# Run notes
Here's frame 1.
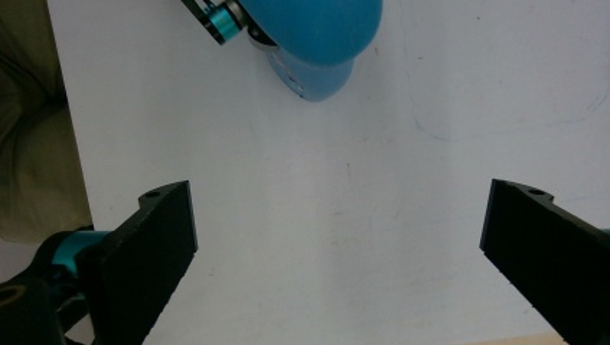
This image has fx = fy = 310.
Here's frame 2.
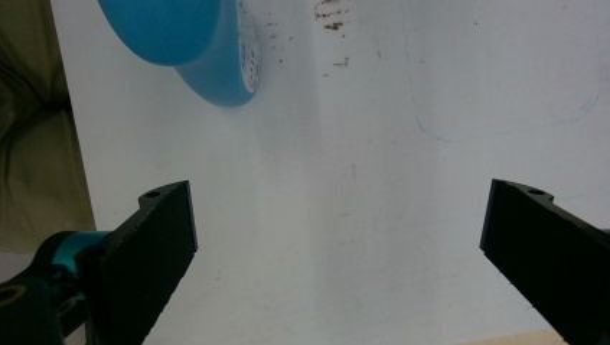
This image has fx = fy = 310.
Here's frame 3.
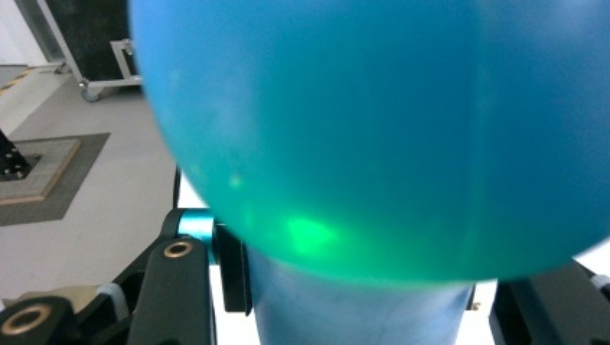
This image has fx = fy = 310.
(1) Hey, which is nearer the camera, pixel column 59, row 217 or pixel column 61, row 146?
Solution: Pixel column 59, row 217
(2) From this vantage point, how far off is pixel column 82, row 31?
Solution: 164.4 cm
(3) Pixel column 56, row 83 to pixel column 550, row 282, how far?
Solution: 279.3 cm
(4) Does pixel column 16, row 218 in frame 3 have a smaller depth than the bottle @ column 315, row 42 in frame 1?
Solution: No
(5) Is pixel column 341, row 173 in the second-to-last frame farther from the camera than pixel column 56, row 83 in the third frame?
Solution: No
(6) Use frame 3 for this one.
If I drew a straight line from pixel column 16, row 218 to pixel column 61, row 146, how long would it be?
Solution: 45.3 cm
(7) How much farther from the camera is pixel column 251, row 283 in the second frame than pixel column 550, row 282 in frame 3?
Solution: 22.2 cm
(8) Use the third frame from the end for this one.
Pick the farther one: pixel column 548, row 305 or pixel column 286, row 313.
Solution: Pixel column 286, row 313
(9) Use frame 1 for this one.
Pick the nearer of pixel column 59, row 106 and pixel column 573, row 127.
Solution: Pixel column 573, row 127
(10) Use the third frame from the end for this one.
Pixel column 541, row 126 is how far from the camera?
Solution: 27.8 cm
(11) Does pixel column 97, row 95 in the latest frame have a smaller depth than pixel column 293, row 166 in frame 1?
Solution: No
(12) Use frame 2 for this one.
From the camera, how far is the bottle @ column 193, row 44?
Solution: 13.2 cm
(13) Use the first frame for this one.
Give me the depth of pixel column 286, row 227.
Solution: 28.5 cm
